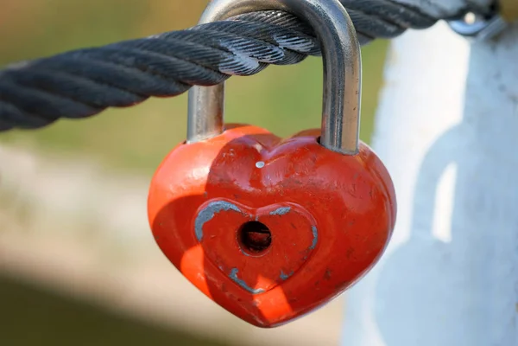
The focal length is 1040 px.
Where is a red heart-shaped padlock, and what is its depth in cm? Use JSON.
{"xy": [271, 221], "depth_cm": 23.4}
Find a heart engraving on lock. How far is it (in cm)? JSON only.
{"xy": [255, 241], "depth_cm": 24.3}
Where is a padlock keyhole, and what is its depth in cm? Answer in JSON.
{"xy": [255, 237], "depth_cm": 24.2}
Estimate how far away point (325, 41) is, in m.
0.224
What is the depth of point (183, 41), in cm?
20.3
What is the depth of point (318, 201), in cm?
23.1
